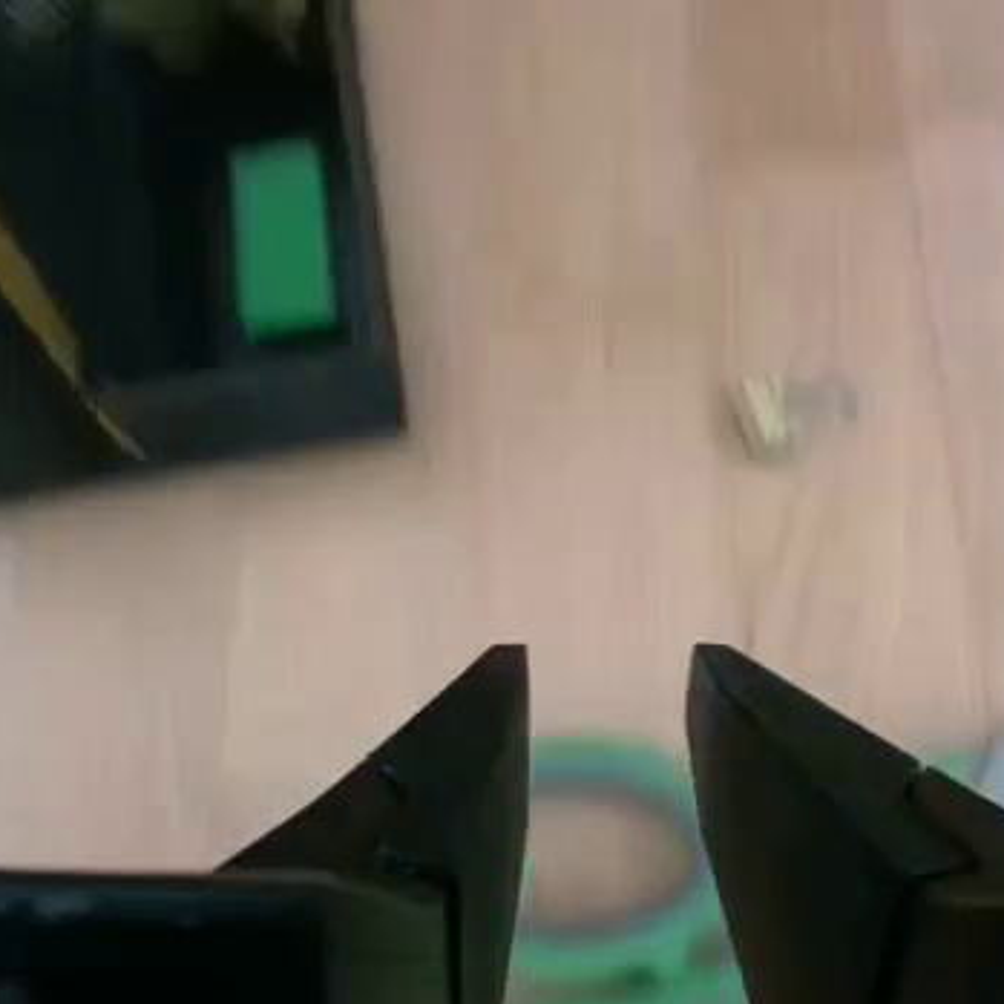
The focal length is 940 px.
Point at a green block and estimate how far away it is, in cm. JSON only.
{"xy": [277, 237], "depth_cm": 19.8}
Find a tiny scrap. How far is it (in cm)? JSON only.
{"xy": [772, 412], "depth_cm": 18.9}
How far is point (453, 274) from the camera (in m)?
0.204
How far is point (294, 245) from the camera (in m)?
0.196
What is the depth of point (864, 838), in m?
0.062
